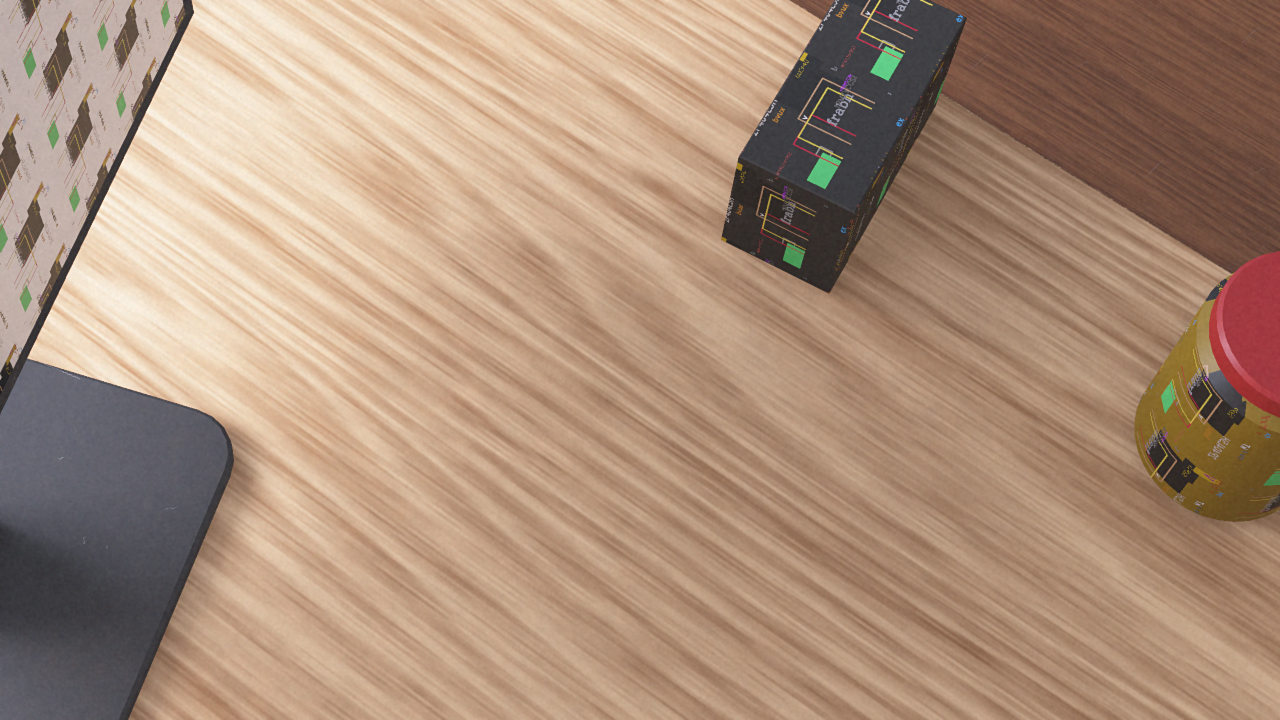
range to the point at [114, 125] = 93.9 cm.
which nearer the box at [839, 134] vs the point at [810, 9] = The box at [839, 134].
which nearer the point at [1044, 449] vs the point at [803, 1] = The point at [1044, 449].
the box at [839, 134] to the point at [58, 121] straight line = 36.5 cm.
distance camera to the point at [733, 169] = 109.5 cm.
3D dist the point at [810, 9] to the point at [1044, 449] = 105.5 cm.
the point at [58, 121] depth from viewpoint = 87.1 cm.
the point at [235, 140] camera depth = 108.1 cm.
